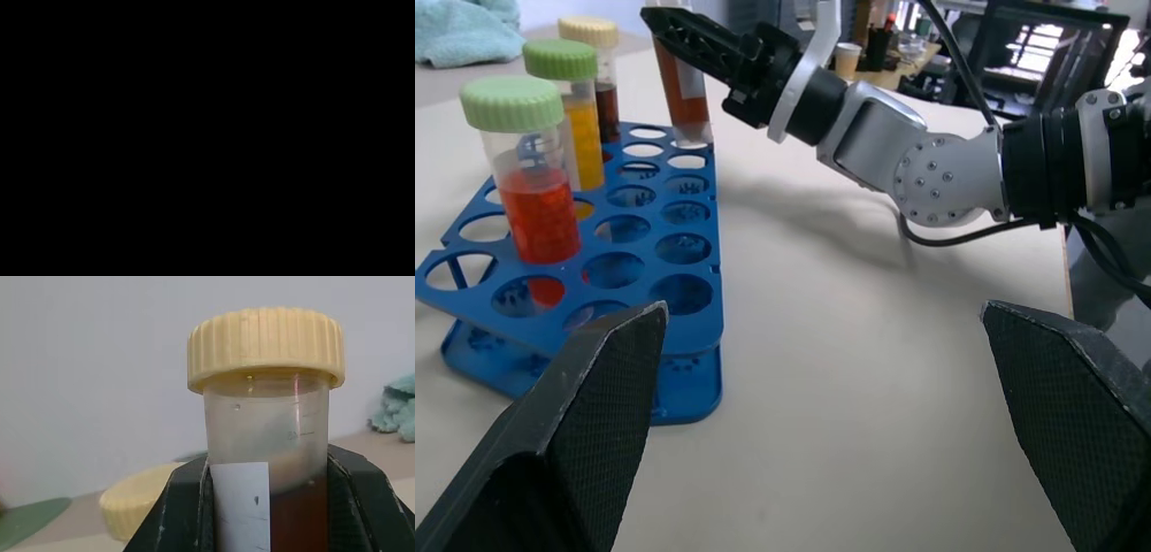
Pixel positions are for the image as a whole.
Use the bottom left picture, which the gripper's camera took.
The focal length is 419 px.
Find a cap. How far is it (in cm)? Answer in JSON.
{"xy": [267, 348], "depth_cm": 7.5}
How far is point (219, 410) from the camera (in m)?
0.083
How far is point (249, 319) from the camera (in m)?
0.076
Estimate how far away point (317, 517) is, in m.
0.080
